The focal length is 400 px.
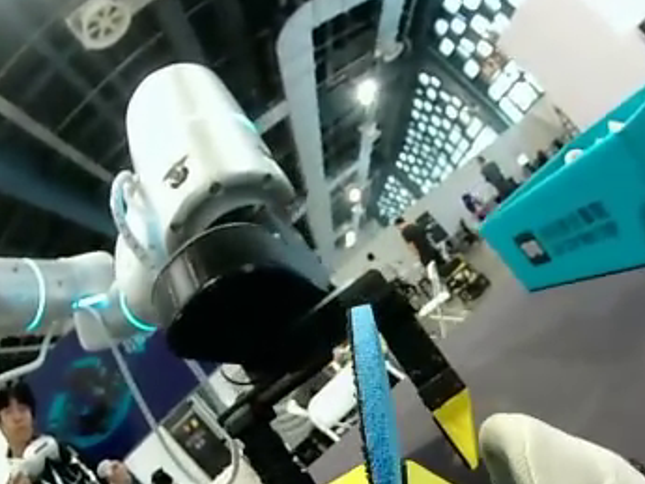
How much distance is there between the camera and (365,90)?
7.59 meters

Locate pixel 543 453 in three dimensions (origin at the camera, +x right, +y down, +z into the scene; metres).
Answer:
(0.056, 0.053, 0.079)

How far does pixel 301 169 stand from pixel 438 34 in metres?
3.80

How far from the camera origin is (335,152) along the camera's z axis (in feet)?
26.99

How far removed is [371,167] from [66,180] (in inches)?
229.53

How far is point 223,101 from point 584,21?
610.5 centimetres

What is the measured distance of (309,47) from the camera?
230.33 inches

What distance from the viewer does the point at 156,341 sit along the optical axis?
172.0cm

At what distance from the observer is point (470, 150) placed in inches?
281.93

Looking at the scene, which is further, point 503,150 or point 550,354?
point 503,150

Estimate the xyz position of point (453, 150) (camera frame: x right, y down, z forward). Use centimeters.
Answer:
(252.7, -191.0, 747.1)

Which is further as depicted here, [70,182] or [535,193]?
[70,182]

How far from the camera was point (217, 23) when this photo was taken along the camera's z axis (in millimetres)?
4974

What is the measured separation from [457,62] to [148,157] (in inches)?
303.08

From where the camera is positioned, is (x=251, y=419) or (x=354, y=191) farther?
(x=354, y=191)

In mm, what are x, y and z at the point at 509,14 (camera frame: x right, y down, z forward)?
(2739, -3903, 5137)

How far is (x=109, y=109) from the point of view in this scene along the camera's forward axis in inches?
192.47

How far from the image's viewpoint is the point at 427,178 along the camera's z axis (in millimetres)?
7818

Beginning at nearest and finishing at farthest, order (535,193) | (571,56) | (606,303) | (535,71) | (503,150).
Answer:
(606,303)
(535,193)
(571,56)
(535,71)
(503,150)

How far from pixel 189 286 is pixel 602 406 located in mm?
279

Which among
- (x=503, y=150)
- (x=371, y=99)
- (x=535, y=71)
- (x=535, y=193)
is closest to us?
(x=535, y=193)

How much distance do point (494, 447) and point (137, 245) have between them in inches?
10.35

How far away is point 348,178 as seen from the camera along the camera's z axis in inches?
320.82
